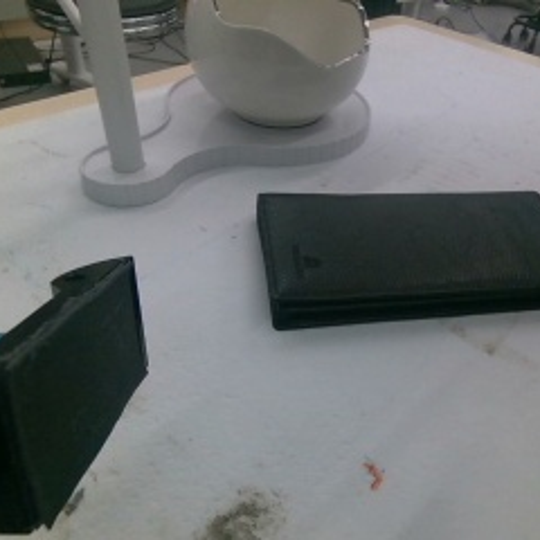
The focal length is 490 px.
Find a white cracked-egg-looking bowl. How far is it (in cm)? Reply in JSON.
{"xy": [282, 57], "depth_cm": 31.2}
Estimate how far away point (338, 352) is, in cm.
23.3
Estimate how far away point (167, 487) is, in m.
0.18
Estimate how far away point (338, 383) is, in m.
0.22
